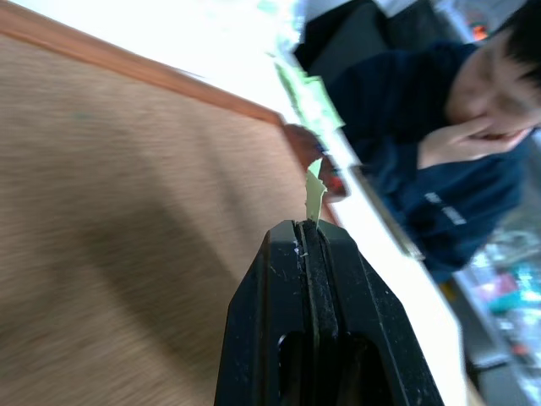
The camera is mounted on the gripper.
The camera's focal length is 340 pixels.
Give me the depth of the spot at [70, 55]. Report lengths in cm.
15.0 cm
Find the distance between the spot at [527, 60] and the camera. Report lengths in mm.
407 mm
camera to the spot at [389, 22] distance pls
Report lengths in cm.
84.0 cm
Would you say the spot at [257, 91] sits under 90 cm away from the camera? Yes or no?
Yes
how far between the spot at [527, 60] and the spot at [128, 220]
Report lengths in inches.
19.8 in
